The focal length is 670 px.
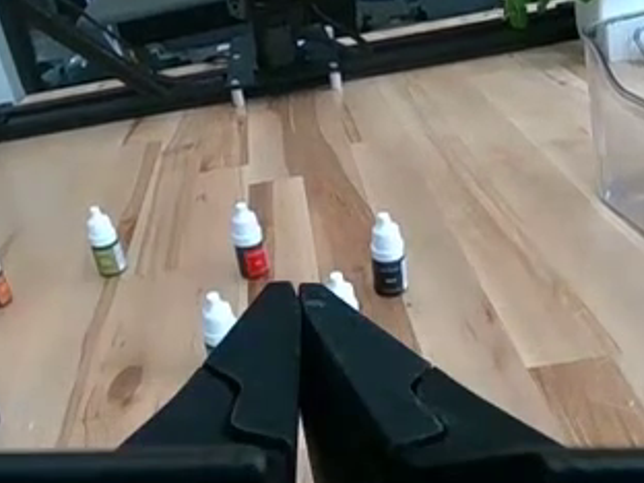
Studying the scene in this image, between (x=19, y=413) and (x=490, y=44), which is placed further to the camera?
(x=490, y=44)

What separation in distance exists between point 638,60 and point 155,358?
1.136 ft

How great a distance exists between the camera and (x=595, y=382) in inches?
12.57

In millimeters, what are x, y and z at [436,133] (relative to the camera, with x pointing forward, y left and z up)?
(582, -95, 93)

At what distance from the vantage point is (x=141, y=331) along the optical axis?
0.390 m

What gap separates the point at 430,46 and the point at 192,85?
266mm

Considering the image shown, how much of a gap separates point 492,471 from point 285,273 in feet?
1.247

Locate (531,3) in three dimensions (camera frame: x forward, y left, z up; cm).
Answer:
(71.1, -21.4, 24.8)

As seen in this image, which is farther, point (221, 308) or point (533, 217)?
point (533, 217)

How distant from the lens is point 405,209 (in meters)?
0.475

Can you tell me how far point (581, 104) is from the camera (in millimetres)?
593

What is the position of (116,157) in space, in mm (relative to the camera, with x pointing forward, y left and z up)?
(641, 203, 82)

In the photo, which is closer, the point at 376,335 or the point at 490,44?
the point at 376,335

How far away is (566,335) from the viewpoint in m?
0.348

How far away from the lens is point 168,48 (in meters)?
1.018

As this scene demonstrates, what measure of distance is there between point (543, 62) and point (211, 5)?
20.80 inches

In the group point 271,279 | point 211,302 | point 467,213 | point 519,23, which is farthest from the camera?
point 519,23

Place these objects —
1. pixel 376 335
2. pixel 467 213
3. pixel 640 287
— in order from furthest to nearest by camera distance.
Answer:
pixel 467 213 > pixel 640 287 > pixel 376 335

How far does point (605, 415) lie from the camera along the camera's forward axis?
0.303m

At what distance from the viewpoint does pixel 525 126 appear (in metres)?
0.570

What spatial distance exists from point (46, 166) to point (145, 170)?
0.126 metres

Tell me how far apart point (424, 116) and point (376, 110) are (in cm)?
5.0

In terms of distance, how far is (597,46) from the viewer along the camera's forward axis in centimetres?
40.7
